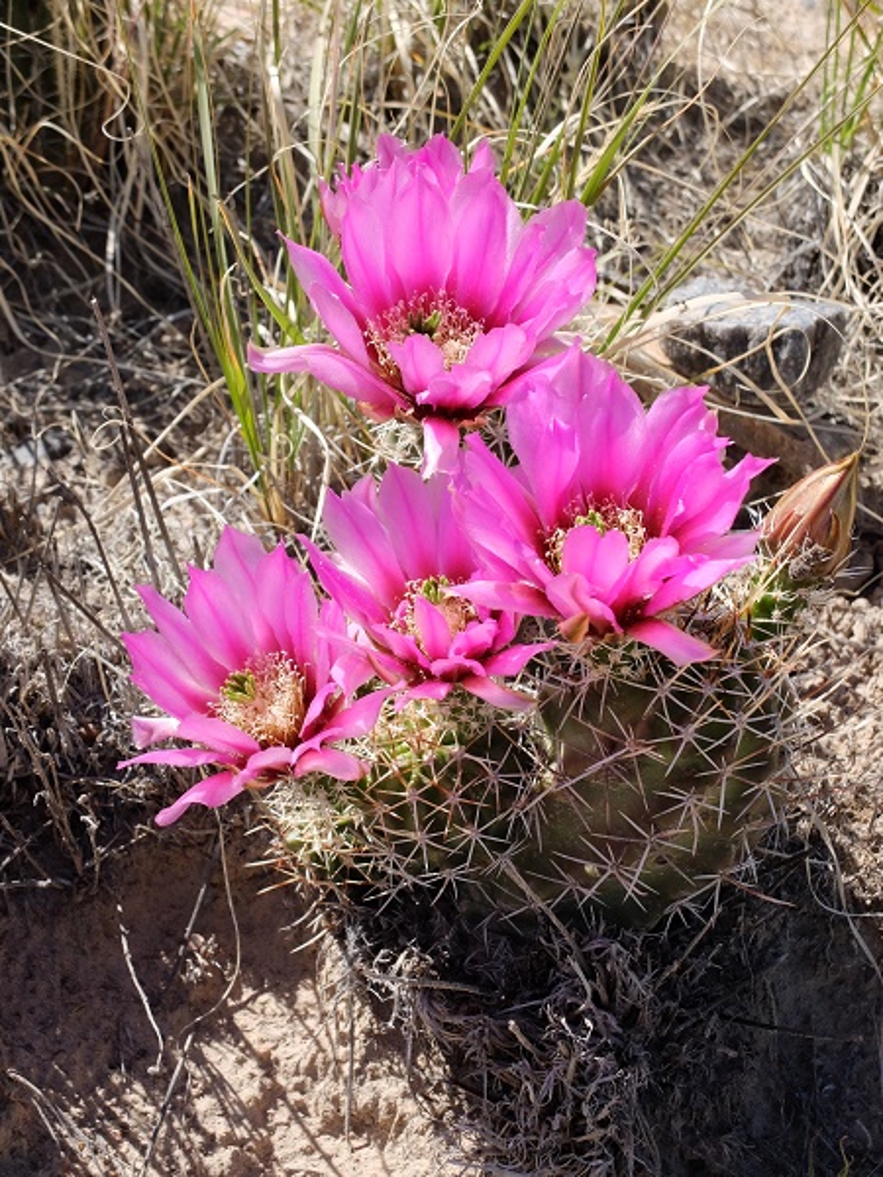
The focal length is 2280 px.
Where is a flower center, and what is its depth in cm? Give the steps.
Location: (428, 324)
Opposite edges: (365, 336), (483, 322)
Size in pixels = sqrt((483 - 365)^2 + (336 - 322)^2) = 119 px
Physical size ≈ 2.9 cm
Distance = focal length * physical size / size in pixels = 2280 * 2.9 / 119 = 55.6 cm
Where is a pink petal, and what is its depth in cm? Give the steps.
Location: (328, 373)
Opposite edges: (250, 346), (407, 403)
Size in pixels = sqrt((407 - 250)^2 + (403 - 346)^2) = 167 px
Physical size ≈ 3.9 cm
Distance = focal length * physical size / size in pixels = 2280 * 3.9 / 167 = 53.2 cm
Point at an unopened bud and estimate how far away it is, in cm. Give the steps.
Location: (815, 522)
Opposite edges: (789, 575), (850, 454)
Size in pixels = sqrt((850 - 789)^2 + (575 - 454)^2) = 136 px
Physical size ≈ 3.3 cm
Distance = focal length * physical size / size in pixels = 2280 * 3.3 / 136 = 55.3 cm
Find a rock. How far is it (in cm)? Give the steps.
Location: (752, 338)
Opposite edges: (666, 328), (840, 350)
Size in pixels = sqrt((840 - 666)^2 + (350 - 328)^2) = 175 px
Physical size ≈ 5.7 cm
Distance = focal length * physical size / size in pixels = 2280 * 5.7 / 175 = 74.3 cm
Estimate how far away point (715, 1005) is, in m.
0.622
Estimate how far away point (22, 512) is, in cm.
75.0
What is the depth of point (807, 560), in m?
0.563
